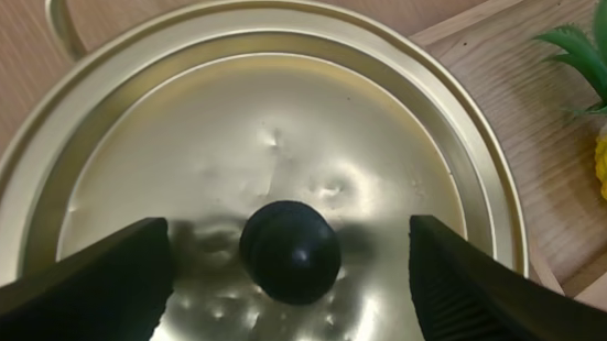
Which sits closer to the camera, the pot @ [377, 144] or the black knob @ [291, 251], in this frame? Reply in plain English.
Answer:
Of the black knob @ [291, 251] and the pot @ [377, 144], the one nearer the lens is the black knob.
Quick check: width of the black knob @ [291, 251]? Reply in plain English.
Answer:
The breadth of the black knob @ [291, 251] is about 2.9cm.
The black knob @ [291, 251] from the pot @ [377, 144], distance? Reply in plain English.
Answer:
The straight-line distance between the black knob @ [291, 251] and the pot @ [377, 144] is 5.7cm.
